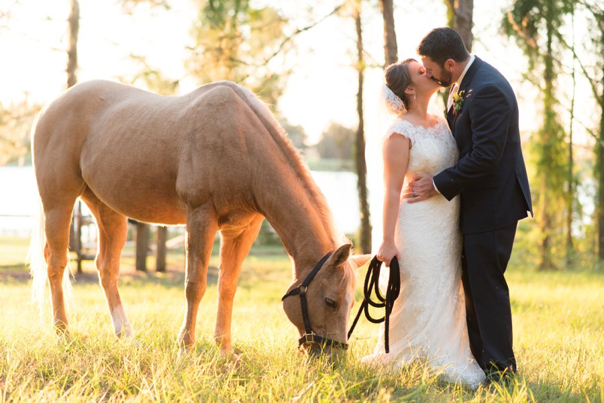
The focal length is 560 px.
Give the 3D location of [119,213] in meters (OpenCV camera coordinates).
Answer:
(-1.69, 0.11, 5.17)

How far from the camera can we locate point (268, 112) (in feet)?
13.4

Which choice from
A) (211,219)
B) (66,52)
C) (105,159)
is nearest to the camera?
(211,219)

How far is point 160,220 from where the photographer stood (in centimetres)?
450

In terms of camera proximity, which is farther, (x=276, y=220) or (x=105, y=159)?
(x=105, y=159)

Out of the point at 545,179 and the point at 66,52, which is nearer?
the point at 66,52

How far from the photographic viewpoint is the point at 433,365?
3.52 metres

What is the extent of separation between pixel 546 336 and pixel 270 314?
2.83 metres

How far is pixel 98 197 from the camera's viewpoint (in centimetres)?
471

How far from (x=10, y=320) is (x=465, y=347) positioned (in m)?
3.77

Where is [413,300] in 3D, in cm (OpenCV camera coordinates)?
(73, 65, 365)

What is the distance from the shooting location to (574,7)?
41.1 ft

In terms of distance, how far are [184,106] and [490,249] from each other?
7.95 ft

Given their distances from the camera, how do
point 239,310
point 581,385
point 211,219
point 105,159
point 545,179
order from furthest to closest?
point 545,179 > point 239,310 > point 105,159 > point 211,219 > point 581,385

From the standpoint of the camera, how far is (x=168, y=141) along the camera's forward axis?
4102 mm

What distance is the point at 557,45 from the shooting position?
12797 mm

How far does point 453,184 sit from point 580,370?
1475 mm

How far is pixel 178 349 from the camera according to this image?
3.90 meters

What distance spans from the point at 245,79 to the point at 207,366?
23.4 feet

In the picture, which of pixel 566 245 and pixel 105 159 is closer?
pixel 105 159

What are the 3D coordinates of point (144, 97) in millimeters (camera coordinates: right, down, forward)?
(-1346, -889, 4777)

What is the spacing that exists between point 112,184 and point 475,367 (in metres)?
3.00

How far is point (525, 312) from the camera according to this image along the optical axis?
6.53 metres
